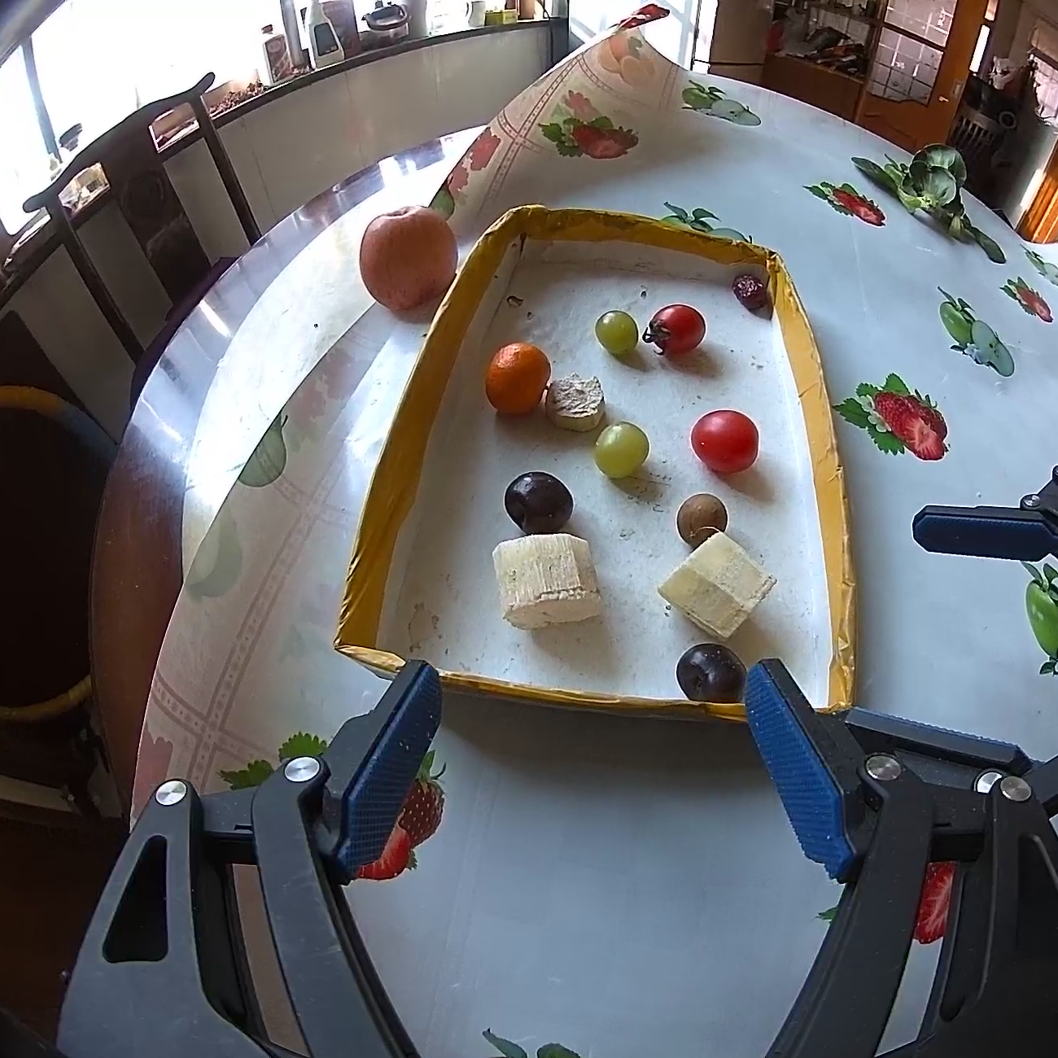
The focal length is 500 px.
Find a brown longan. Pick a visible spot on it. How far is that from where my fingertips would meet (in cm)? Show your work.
Where the fingertips would meet: at (591, 664), depth ≈ 13.1 cm
Brown longan: at (701, 515), depth ≈ 20.6 cm
Forward = object depth - fingertip depth = 20.6 - 13.1 = 7.5 cm
Right of the fingertips ≈ 4.5 cm
Down from the fingertips ≈ -4.2 cm
Distance = √(forward² + right² + down²) = √(7.5² + 4.5² + (-4.2)²) = 9.7 cm
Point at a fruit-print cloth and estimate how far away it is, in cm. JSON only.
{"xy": [618, 880], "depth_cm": 15.8}
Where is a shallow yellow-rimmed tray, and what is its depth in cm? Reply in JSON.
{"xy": [827, 456], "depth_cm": 21.2}
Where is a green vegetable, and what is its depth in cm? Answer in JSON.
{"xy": [931, 176], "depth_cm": 37.3}
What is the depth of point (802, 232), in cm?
34.0
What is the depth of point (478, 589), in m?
0.21
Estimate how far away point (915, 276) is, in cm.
33.7
